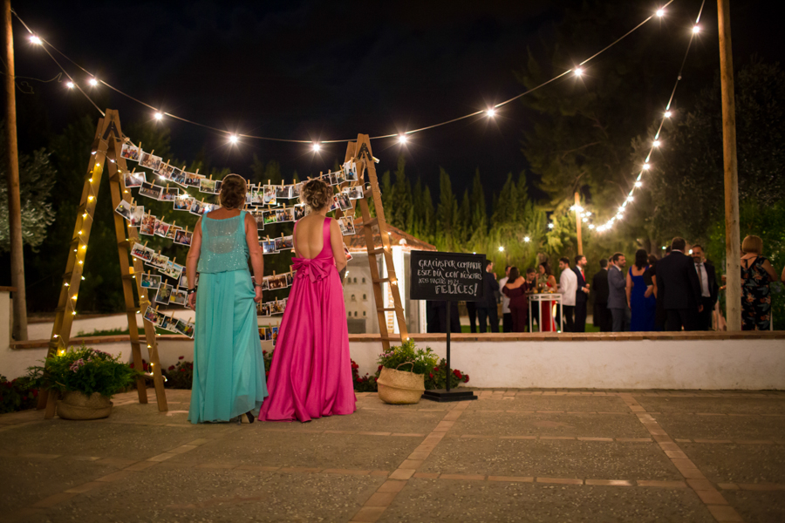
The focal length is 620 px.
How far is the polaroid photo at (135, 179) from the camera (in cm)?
621.5
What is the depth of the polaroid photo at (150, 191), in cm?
623.0
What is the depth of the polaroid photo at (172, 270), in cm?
616.4
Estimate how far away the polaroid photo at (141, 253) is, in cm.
603.9
